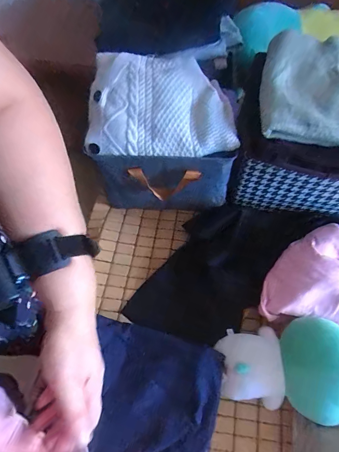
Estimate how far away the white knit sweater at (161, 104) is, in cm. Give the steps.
Opposite edges: (88, 112), (233, 113)
Actual span ~ 26.0 cm
Span in pixels = sqrt((233 - 88)**2 + (113 - 112)**2) = 145 px
Focal length ~ 300 px
Depth = focal length * actual span / span in pixels = 300 * 26.0 / 145 = 53.8 cm
